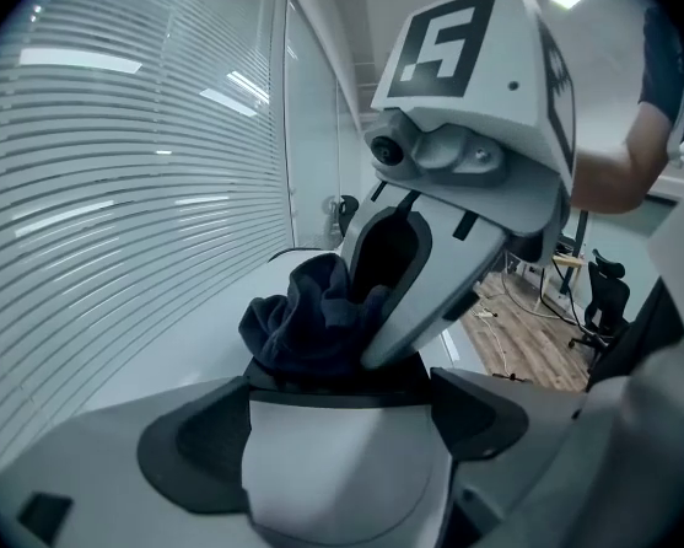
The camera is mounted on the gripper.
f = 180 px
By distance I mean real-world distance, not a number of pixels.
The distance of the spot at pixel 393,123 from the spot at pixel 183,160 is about 17.1 inches.
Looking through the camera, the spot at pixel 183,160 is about 11.0 inches away.
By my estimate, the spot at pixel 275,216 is 26.1 inches from the camera.
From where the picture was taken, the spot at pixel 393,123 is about 3.6 inches away.
